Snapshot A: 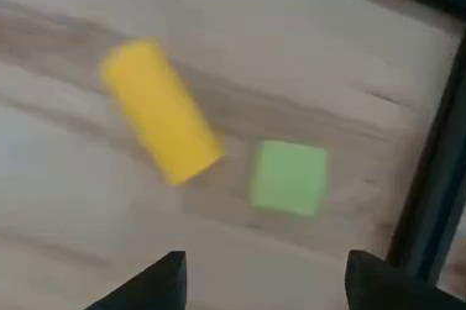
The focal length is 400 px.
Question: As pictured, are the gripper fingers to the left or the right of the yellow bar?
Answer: right

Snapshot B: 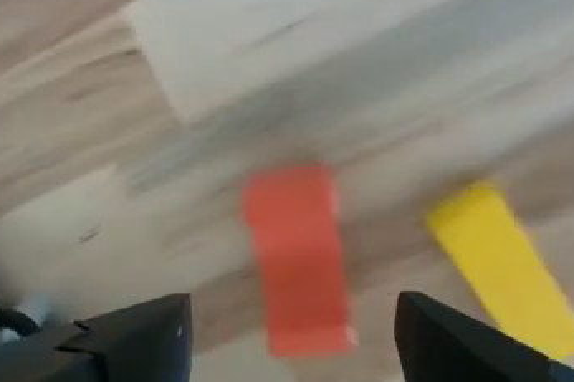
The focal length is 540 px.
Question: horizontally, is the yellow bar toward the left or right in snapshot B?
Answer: right

